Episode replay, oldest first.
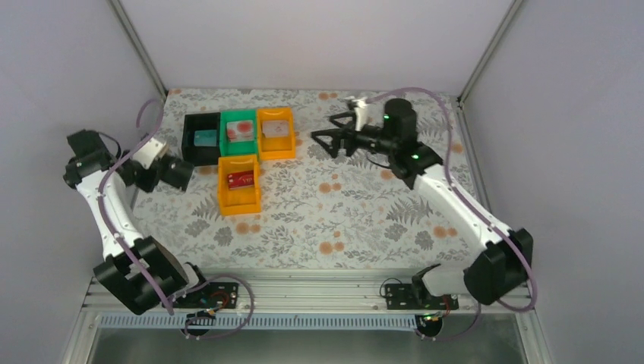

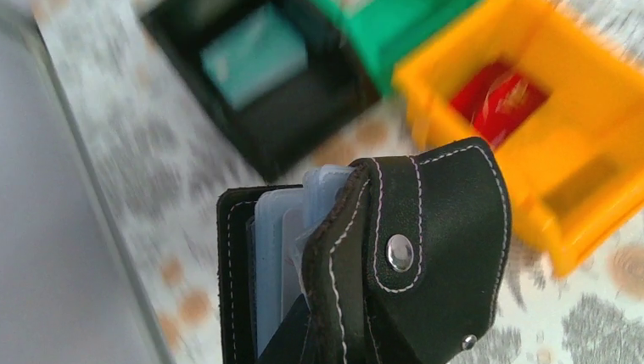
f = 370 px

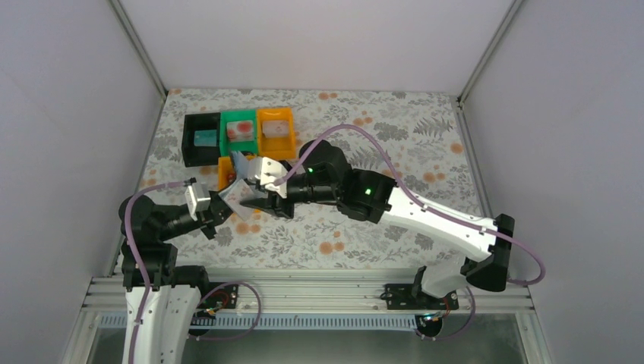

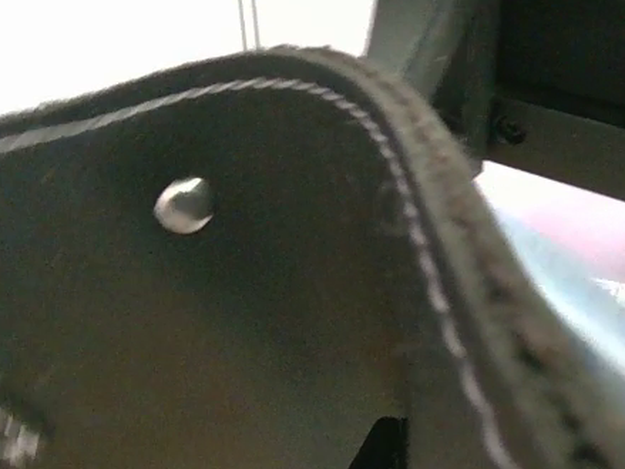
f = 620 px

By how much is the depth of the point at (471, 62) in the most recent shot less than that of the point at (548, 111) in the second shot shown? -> 17.9cm
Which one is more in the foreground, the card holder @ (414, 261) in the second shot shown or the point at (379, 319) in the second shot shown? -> The point at (379, 319) in the second shot shown
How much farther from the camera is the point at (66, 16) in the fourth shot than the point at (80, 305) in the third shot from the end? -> 44.8cm
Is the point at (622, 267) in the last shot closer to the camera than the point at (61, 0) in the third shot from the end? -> No
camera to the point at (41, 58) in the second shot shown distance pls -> 44.3cm
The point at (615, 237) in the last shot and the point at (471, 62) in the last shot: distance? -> 77.6cm
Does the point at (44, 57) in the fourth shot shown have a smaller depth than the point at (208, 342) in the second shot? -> No
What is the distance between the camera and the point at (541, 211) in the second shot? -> 21.6cm
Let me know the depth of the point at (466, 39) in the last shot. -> 11.2cm
